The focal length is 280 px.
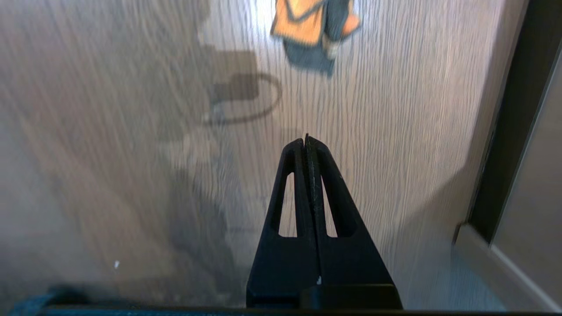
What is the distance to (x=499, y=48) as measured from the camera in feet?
1.197

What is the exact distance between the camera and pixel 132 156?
37.2 cm

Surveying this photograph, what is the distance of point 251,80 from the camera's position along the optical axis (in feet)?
1.129

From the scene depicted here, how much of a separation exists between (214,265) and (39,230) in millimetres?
261

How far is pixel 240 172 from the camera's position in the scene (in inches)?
15.74

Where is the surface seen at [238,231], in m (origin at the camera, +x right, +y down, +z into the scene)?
(-0.068, 0.122, 0.447)

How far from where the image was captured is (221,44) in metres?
0.322

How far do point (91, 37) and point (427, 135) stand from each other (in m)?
0.442

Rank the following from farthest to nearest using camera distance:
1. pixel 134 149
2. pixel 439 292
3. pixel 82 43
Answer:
pixel 439 292 > pixel 134 149 > pixel 82 43

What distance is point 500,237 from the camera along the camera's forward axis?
16.61 inches

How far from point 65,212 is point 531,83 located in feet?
2.116

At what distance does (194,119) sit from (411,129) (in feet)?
0.979

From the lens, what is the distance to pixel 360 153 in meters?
0.408

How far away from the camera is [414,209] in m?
0.471

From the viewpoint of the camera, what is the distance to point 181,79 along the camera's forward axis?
0.335 metres

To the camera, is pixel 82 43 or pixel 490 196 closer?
pixel 82 43

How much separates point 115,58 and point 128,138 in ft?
0.321

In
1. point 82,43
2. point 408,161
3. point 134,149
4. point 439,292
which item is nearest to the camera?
point 82,43

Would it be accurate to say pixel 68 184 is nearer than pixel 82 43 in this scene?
No

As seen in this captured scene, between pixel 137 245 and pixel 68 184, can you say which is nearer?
pixel 68 184

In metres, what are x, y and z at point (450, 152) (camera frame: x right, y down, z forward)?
(0.258, -0.004, 0.428)

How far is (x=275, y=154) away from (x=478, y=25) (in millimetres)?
303

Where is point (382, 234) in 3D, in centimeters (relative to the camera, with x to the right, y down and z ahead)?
(17.5, 13.8, 48.7)
